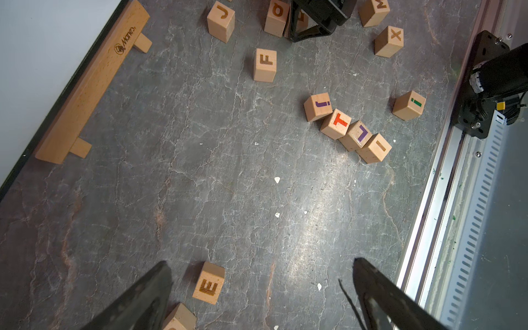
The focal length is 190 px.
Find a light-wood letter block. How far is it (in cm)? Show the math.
Pixel: (211, 278)
Opposite edges: (198, 279), (221, 287)
Apparent span = √((221 − 198)² + (287 − 279)²) = 24 px
Physical span ≈ 2.9 cm
Distance from the camera = focal length × physical span ÷ apparent span = 190 × 2.9 ÷ 24 = 23.0 cm
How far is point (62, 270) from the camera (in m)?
0.224
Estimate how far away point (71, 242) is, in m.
0.228
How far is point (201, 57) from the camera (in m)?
0.278
